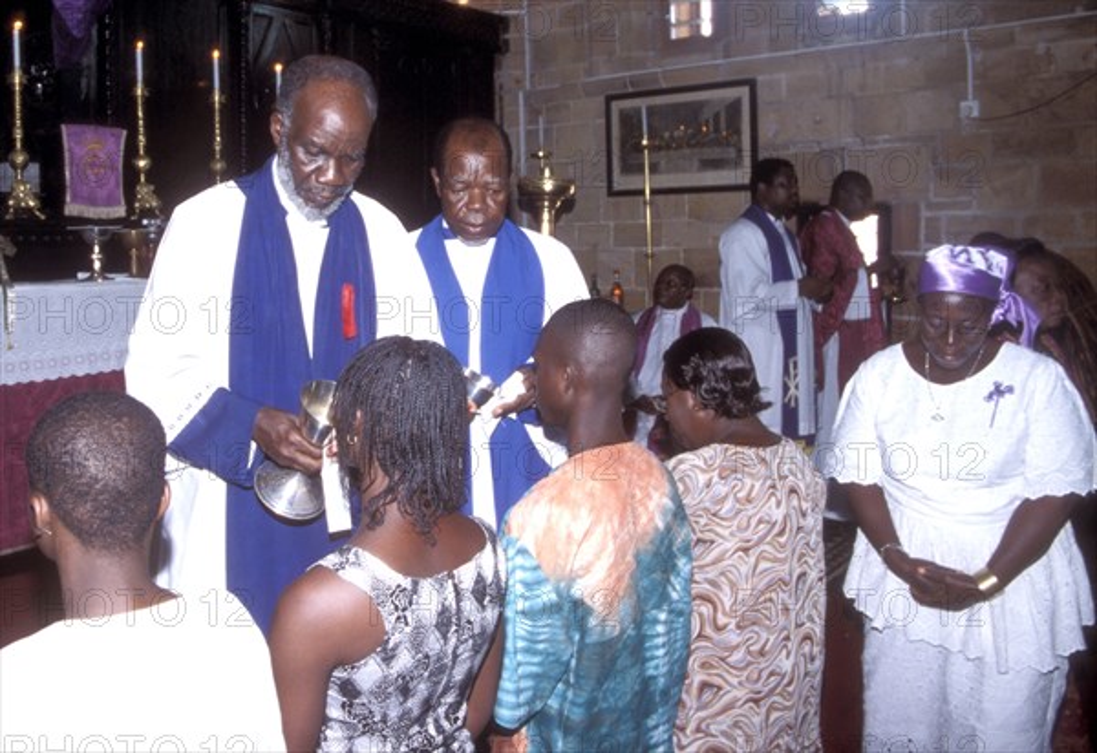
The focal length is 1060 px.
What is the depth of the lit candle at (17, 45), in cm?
436.7
